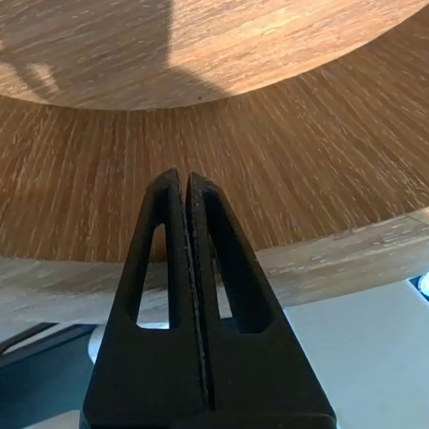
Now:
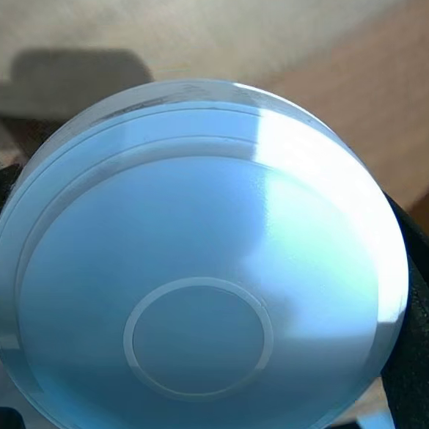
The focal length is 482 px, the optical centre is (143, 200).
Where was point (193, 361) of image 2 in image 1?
out of view
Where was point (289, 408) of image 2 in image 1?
out of view
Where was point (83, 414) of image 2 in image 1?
out of view
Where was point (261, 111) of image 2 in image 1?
moved
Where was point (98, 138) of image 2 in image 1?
moved
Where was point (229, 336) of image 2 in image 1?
out of view
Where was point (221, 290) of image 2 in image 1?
out of view
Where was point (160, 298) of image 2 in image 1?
out of view
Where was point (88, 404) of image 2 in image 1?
out of view
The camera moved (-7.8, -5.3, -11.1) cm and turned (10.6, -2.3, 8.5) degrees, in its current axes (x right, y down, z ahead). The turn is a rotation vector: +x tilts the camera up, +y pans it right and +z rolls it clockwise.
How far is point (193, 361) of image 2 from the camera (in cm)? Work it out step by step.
Match in image 1: out of view, so can't triangulate
Estimated depth ≈ 8.3 cm
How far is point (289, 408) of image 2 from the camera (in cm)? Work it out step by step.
Match in image 1: out of view, so can't triangulate
Estimated depth ≈ 8.7 cm
